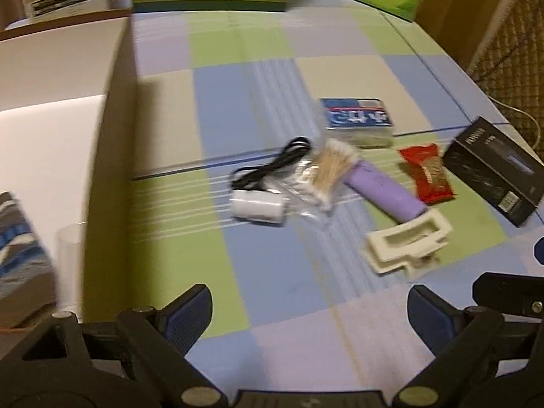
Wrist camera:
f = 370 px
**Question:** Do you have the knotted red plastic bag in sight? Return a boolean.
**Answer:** false

**Question:** Give the pixel coordinates of a red snack packet.
**Answer:** column 427, row 175

